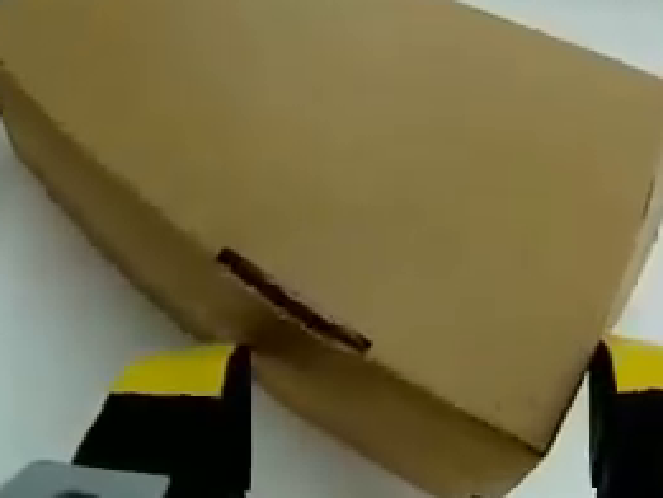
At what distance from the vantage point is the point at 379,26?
0.590ft

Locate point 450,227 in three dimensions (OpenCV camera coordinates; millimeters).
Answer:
(28, -5, 123)

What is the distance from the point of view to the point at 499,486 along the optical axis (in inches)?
4.58

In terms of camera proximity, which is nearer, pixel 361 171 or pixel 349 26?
pixel 361 171

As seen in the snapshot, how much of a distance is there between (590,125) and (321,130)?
0.08 metres

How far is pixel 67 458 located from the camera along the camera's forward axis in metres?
0.17

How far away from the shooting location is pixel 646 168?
132 mm

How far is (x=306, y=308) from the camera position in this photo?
11.1 centimetres

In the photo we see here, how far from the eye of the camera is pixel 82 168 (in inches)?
6.17

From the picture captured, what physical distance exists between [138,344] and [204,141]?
104 millimetres

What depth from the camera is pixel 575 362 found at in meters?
0.10

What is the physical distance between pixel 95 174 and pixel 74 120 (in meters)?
0.02

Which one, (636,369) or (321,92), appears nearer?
(636,369)

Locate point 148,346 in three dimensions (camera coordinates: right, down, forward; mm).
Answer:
(-74, 42, 207)

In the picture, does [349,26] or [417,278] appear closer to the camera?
[417,278]

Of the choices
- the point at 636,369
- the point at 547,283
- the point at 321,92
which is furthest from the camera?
the point at 321,92

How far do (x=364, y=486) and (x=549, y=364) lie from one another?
0.10 m

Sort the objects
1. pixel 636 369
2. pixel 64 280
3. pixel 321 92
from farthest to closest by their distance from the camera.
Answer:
pixel 64 280
pixel 321 92
pixel 636 369

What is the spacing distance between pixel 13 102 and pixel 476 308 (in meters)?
0.19

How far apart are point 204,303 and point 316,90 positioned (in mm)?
72

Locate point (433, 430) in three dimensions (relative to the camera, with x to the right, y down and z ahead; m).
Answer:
(0.020, 0.041, 0.112)

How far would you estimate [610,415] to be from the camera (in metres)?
0.08

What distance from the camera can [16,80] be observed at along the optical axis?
6.60 inches
